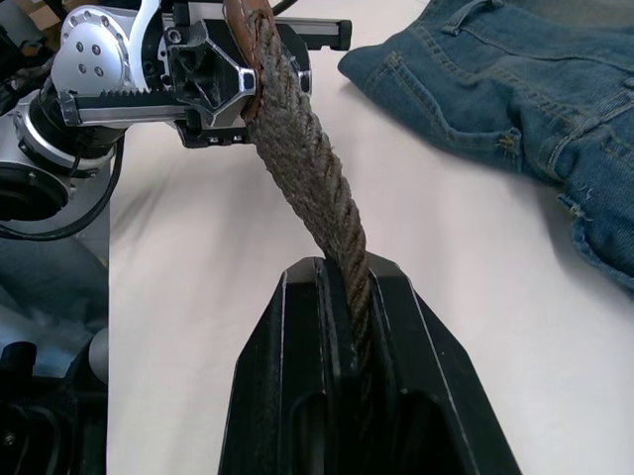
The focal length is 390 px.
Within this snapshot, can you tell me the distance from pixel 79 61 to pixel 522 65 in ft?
0.919

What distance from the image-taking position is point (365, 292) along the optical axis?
6.9 centimetres

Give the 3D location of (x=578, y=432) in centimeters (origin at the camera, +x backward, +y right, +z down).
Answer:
(-15.6, 10.6, 8.1)

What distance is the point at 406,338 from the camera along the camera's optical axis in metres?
0.061

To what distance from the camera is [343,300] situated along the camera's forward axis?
0.067m

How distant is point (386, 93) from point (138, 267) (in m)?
0.243

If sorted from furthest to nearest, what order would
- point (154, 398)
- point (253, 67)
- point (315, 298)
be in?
point (154, 398)
point (253, 67)
point (315, 298)

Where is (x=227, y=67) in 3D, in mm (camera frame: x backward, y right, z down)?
(-102, -23, -43)

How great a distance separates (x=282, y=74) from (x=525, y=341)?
17.1 cm

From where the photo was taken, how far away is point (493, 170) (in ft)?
0.839

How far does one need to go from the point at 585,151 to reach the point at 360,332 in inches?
7.82

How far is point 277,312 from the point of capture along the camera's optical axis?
0.215ft

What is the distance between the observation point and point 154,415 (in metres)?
0.232

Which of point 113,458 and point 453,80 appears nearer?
point 113,458

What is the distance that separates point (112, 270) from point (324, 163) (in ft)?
0.965

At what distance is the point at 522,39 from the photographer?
289 millimetres

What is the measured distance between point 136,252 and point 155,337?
88 mm

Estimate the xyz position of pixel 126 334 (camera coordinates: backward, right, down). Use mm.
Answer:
(-271, -132, 71)

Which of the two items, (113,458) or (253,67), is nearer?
(253,67)

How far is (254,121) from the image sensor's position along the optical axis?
105 millimetres

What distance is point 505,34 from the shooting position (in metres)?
0.296

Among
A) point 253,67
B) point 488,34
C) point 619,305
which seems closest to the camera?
point 253,67

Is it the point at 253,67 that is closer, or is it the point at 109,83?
the point at 253,67
